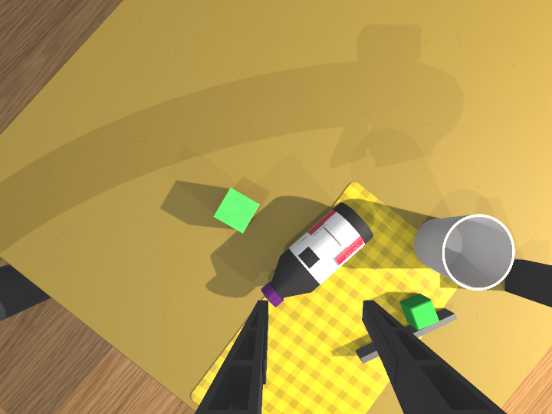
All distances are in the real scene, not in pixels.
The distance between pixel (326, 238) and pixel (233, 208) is 0.119 m.
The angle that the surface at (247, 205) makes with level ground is 0°.
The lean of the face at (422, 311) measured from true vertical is 90°.
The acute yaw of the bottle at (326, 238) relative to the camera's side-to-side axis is 41°.
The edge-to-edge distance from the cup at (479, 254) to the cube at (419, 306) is 0.036 m.
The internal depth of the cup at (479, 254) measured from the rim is 0.075 m.
